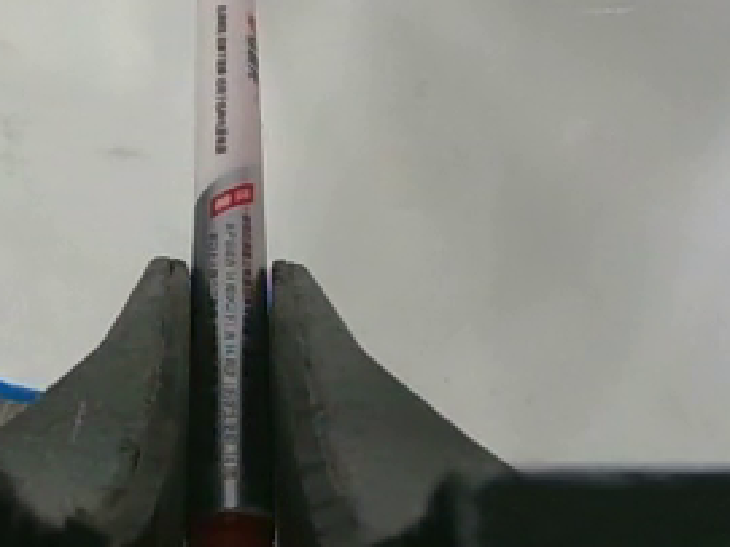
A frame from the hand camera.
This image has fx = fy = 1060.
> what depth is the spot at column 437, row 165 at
9.4 inches
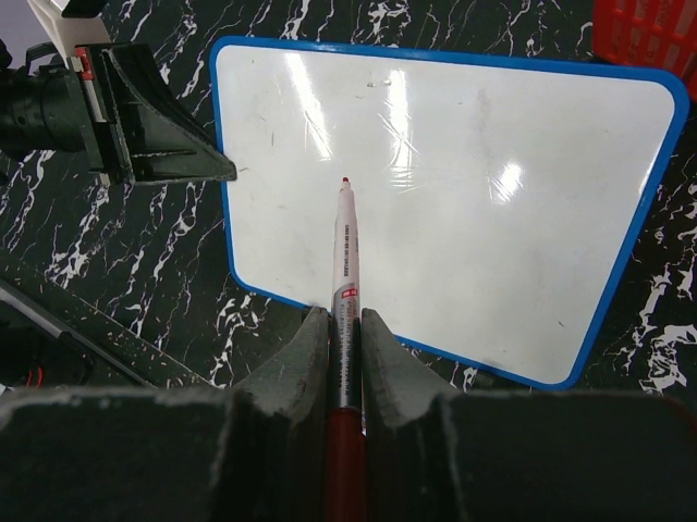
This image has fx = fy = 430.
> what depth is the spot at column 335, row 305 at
5.8 inches
